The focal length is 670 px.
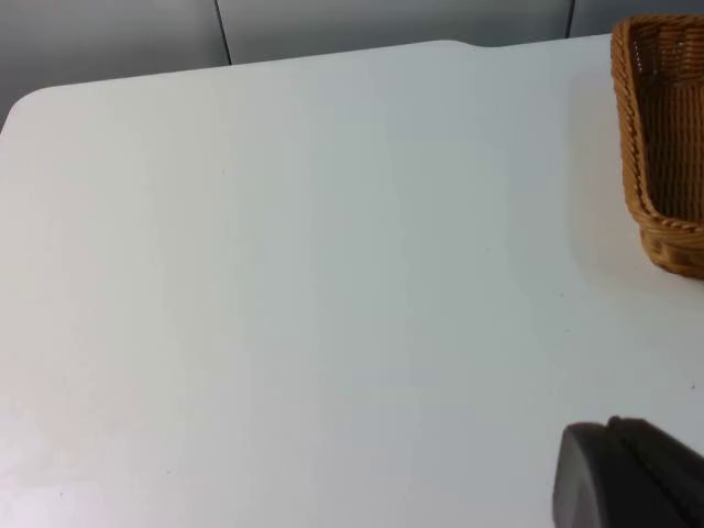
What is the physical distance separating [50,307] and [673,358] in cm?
46.0

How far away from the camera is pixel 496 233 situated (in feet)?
1.81

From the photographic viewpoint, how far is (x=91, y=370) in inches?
19.17

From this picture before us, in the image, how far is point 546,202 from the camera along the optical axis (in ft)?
1.88

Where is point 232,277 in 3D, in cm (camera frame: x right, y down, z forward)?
(-9.8, 0.1, 53.8)

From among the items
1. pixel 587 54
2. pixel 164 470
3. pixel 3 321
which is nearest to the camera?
pixel 164 470

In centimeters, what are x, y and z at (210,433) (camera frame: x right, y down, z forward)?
(-9.6, 10.4, 44.6)

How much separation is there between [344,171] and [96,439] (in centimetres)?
31.0

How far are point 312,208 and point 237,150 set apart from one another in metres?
0.12

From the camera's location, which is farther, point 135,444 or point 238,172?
point 238,172

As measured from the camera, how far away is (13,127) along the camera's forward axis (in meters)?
0.70

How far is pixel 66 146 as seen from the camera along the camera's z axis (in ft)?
2.20

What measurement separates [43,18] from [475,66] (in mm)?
487

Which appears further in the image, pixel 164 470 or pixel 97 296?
pixel 97 296

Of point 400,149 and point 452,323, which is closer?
point 452,323

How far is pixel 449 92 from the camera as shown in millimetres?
690

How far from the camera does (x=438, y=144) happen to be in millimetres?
634

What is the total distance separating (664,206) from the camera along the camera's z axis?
0.55m

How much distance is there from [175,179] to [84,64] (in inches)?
11.47

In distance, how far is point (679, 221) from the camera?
457 mm

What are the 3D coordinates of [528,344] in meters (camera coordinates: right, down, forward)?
(0.121, 0.048, 0.476)

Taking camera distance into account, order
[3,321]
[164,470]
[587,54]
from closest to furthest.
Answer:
[164,470], [3,321], [587,54]

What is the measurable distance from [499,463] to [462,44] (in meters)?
0.50
